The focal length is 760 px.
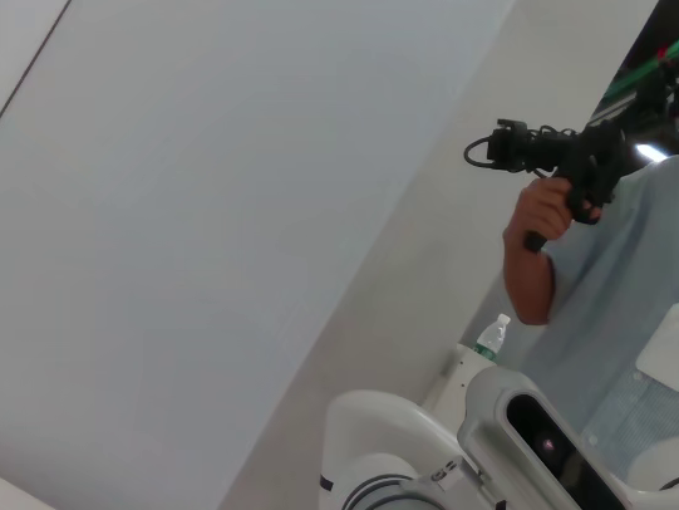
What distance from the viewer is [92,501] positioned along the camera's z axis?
759mm

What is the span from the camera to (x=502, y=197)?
173.4 cm

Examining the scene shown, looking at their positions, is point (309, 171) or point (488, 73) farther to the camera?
point (488, 73)

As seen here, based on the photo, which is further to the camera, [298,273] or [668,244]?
[668,244]

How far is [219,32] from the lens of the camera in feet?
2.541

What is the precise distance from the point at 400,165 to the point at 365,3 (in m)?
0.167

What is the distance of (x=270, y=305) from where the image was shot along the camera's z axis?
788 millimetres

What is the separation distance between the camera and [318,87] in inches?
31.04

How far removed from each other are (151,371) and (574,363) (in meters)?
0.507

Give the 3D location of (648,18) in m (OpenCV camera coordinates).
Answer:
(0.695, -0.533, 1.764)

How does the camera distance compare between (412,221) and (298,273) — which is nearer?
(298,273)

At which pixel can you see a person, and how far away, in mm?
[638,294], 918 mm

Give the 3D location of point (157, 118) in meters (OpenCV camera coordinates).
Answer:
(-0.183, -0.137, 0.770)

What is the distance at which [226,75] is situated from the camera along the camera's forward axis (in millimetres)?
777

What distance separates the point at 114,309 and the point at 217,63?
0.269m

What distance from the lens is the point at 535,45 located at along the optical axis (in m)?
1.721

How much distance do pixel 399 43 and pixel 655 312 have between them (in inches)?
16.56

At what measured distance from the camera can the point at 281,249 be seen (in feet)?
2.588
